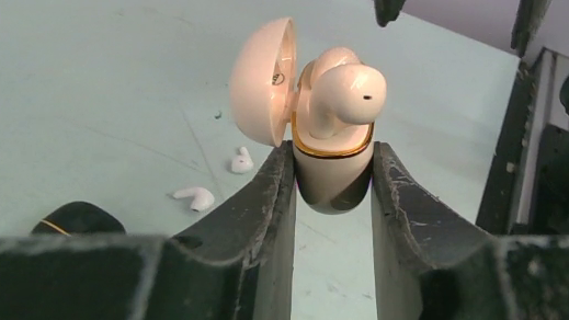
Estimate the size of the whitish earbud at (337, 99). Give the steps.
Physical size: about 2.0 cm
Edge pixels: (308, 110), (384, 83)
Apparent size = sqrt((384 - 308)^2 + (110 - 83)^2) = 81 px
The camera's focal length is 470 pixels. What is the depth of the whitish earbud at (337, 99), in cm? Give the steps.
Distance = focal length * physical size / apparent size = 470 * 2.0 / 81 = 11.6 cm
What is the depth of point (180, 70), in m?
0.489
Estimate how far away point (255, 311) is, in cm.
6.6
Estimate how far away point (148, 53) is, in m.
0.503
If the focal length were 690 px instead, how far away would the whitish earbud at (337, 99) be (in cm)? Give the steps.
Distance = focal length * physical size / apparent size = 690 * 2.0 / 81 = 17.0 cm
